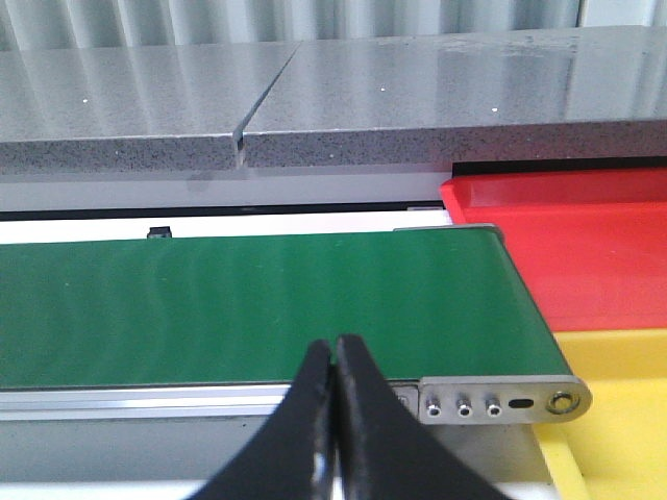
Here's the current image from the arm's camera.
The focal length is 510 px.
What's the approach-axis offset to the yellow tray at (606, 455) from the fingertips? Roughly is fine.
13cm
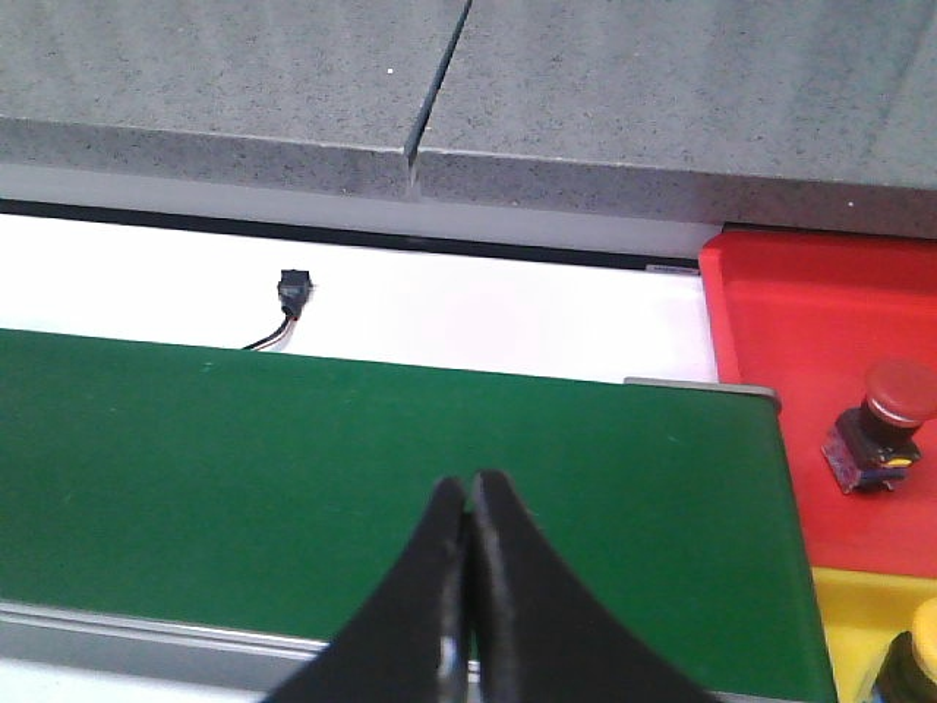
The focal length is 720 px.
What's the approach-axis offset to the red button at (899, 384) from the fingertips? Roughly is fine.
24cm
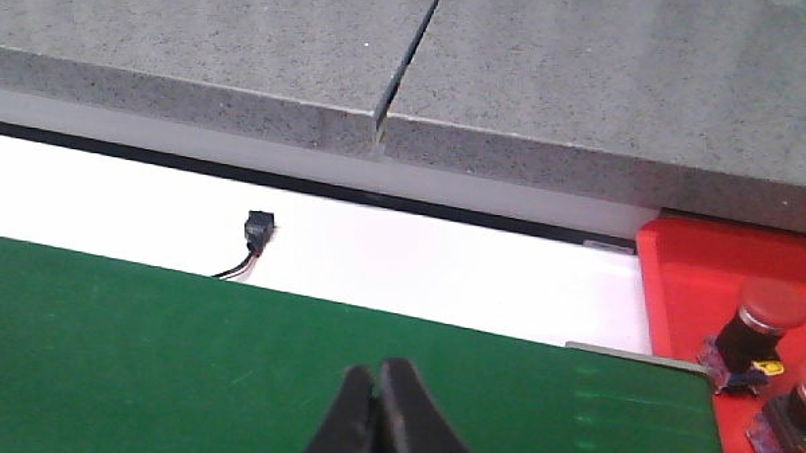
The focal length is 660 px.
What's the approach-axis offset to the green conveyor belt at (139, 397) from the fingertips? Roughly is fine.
18cm
